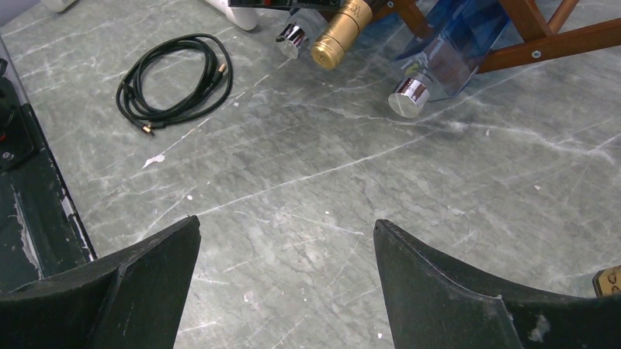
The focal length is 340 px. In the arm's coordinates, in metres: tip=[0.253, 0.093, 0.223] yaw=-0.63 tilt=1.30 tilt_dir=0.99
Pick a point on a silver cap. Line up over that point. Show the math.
Silver cap: at (409, 97)
Spot straight below the gripper: (333, 288)
Gap right in the picture: about 0.087 m
Gap up in the picture: about 0.160 m
Picture right, in the arm's axes = (cos(yaw), sin(yaw)) = (cos(-0.63), sin(-0.63)) = (0.808, -0.589)
Picture up, in the arm's axes = (-sin(yaw), cos(yaw)) = (0.589, 0.808)
Move = gap right * picture right + gap up * picture up = 0.087 * (0.808, -0.589) + 0.160 * (0.589, 0.808) = (0.165, 0.078) m
Target = tip + move = (0.253, 0.093) + (0.165, 0.078) = (0.418, 0.171) m
Distance to move = sqrt(0.165^2 + 0.078^2) = 0.183 m
Lined up already (within 0.02 m)? 0.183 >= 0.02, so no
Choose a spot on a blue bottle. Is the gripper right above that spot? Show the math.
Blue bottle: at (438, 61)
Spot straight below the gripper: (333, 288)
Gap right in the picture: about 0.117 m
Gap up in the picture: about 0.191 m
Picture right, in the arm's axes = (cos(yaw), sin(yaw)) = (cos(-0.63), sin(-0.63)) = (0.808, -0.589)
Picture up, in the arm's axes = (-sin(yaw), cos(yaw)) = (0.589, 0.808)
Move = gap right * picture right + gap up * picture up = 0.117 * (0.808, -0.589) + 0.191 * (0.589, 0.808) = (0.207, 0.085) m
Target = tip + move = (0.253, 0.093) + (0.207, 0.085) = (0.460, 0.178) m
Distance to move = sqrt(0.207^2 + 0.085^2) = 0.224 m
Lined up (within 0.02 m)? 0.224 >= 0.02, so no
